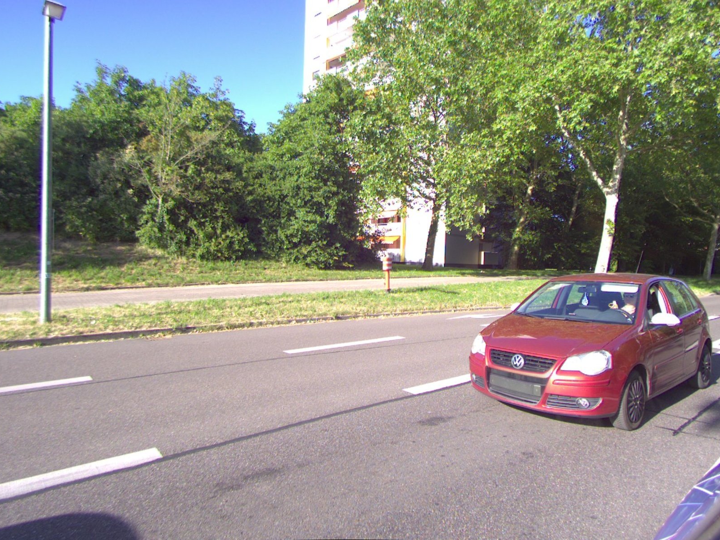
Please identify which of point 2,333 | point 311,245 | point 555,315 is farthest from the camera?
point 311,245

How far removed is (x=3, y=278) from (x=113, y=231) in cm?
524

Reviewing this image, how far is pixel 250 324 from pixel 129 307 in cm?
310

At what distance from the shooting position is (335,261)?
22.6 metres

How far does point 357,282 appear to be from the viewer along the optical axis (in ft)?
61.8

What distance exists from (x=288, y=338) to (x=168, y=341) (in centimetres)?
229

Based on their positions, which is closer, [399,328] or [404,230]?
[399,328]

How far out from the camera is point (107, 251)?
17.9 metres

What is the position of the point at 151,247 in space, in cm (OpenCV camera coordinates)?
(-895, -91, 1892)

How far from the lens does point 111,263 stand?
1696cm

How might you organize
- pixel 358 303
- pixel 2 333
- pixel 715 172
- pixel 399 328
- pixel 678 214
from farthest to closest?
pixel 678 214 > pixel 715 172 > pixel 358 303 > pixel 399 328 > pixel 2 333

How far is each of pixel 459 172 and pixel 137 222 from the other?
15.1 metres

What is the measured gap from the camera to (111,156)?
21091 millimetres

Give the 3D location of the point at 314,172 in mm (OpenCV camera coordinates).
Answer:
(-2345, -4840, 22827)

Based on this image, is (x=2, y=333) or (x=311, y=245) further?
(x=311, y=245)

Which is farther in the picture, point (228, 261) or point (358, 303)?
point (228, 261)

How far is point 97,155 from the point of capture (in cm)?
2070

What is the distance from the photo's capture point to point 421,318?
12.4m

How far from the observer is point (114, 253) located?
58.4 feet

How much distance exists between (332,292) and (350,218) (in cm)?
1076

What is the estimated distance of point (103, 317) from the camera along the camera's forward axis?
9.37 m

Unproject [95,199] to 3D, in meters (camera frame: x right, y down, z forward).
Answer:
(-11.31, -2.92, 18.77)

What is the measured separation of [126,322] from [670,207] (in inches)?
2205
